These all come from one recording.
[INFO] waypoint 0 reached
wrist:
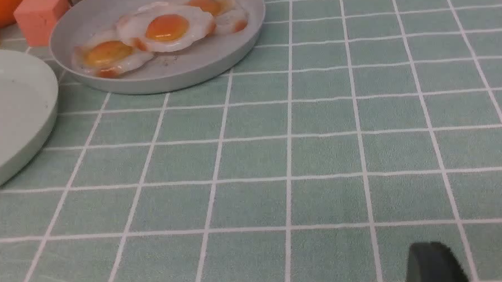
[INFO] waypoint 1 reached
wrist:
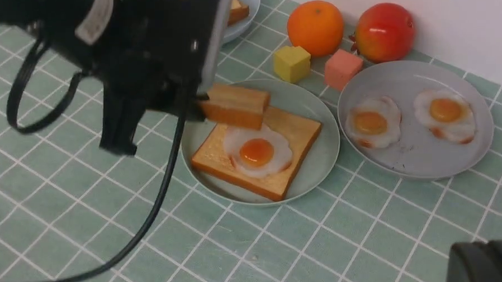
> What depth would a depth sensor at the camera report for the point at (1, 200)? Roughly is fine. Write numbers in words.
fifty-eight centimetres
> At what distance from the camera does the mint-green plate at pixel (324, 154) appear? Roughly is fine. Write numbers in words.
fifty-nine centimetres
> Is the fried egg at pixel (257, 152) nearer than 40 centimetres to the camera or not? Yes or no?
no
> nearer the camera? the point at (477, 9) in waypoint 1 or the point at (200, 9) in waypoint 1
the point at (200, 9) in waypoint 1
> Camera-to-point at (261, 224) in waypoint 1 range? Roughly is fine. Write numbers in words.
fifty-five centimetres
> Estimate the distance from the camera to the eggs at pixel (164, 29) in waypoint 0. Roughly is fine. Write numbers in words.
forty-four centimetres
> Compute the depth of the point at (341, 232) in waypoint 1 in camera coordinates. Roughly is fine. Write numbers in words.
fifty-three centimetres
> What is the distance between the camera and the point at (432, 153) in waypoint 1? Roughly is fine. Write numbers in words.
fifty-nine centimetres
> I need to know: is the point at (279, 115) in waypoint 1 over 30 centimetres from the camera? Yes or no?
yes
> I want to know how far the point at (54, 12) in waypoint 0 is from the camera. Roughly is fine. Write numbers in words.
forty-six centimetres
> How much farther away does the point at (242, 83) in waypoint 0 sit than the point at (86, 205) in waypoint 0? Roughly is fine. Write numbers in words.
eight centimetres
